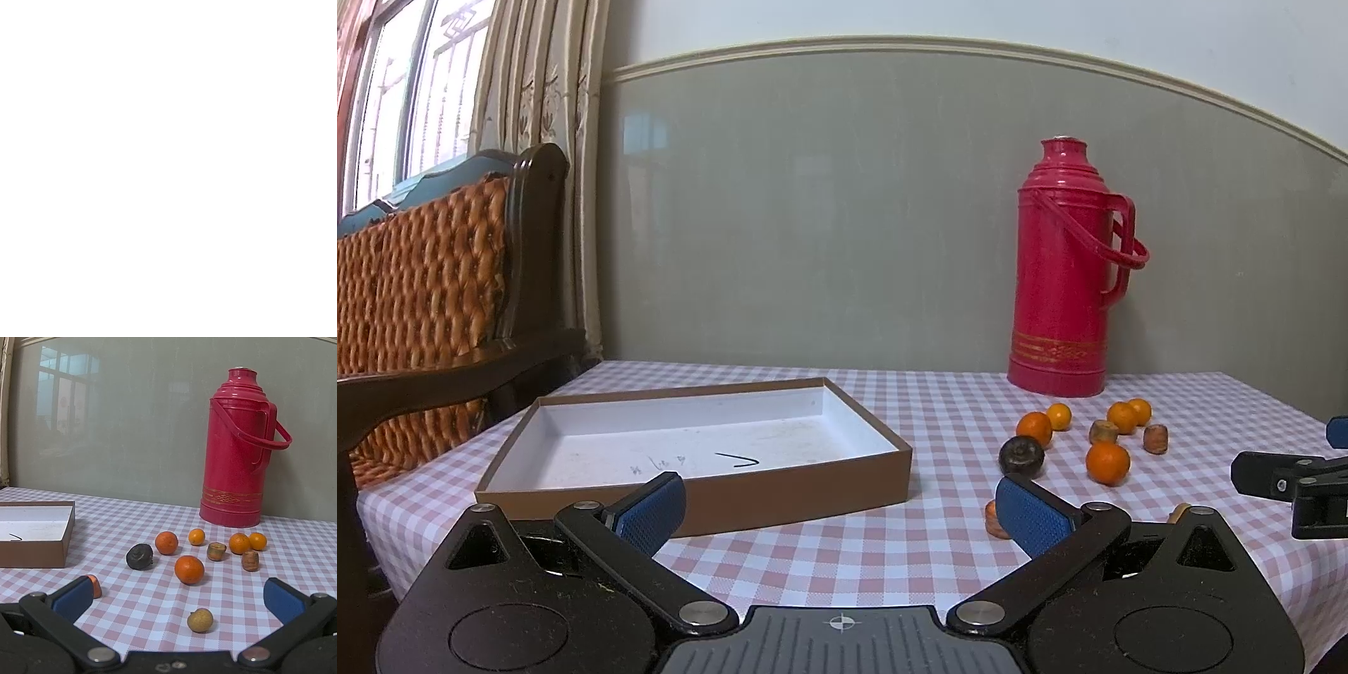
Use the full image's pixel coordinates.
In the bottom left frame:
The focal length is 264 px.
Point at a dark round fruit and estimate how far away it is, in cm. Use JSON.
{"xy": [139, 556], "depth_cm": 38.4}
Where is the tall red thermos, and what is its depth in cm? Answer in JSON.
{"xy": [237, 451], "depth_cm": 54.5}
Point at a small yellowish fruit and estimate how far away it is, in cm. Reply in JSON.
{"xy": [200, 620], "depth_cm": 26.3}
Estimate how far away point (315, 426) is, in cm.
62.7
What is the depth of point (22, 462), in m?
0.818
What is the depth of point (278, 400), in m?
0.627
